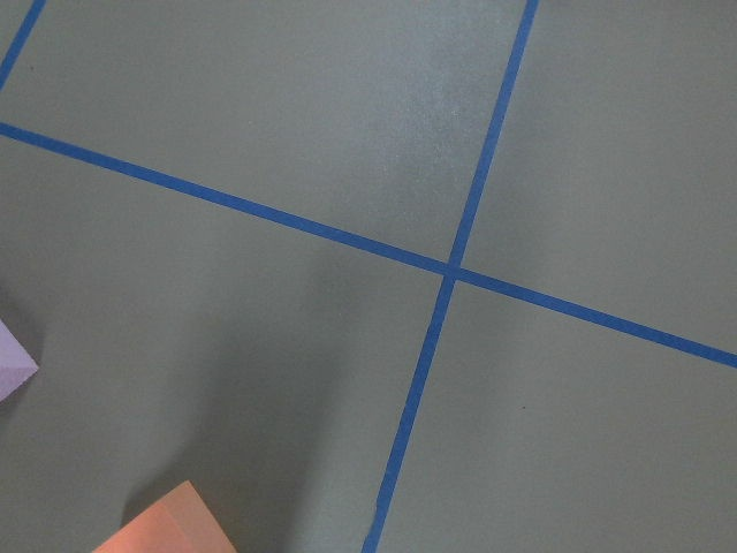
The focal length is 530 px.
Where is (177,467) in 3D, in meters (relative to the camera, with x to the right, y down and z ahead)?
(-0.138, 0.140, 0.385)

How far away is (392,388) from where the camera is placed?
40.1 centimetres

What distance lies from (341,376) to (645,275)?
25.3 centimetres

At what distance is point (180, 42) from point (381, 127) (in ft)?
0.607

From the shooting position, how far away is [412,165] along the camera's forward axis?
43.3 centimetres

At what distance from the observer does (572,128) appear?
443 mm

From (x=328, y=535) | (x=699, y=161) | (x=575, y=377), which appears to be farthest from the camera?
(x=699, y=161)

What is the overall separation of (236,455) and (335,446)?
72 mm

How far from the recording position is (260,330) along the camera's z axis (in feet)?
1.329

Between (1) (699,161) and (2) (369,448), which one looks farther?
(1) (699,161)

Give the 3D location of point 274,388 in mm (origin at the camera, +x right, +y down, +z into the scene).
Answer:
(-70, 86, 398)

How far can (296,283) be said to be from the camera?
413 mm

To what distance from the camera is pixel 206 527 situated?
358 mm

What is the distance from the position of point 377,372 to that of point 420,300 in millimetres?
65

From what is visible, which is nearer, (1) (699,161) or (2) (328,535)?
(2) (328,535)

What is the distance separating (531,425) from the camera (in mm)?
399

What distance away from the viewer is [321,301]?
0.411 m

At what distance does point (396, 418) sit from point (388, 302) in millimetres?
88

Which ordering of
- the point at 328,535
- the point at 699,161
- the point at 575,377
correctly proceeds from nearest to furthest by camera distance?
the point at 328,535, the point at 575,377, the point at 699,161

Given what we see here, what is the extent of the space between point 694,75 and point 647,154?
3.48 inches

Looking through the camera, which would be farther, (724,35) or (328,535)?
(724,35)

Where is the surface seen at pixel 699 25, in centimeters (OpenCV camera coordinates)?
(29.1, -21.9, 46.5)

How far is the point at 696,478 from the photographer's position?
39.6 cm
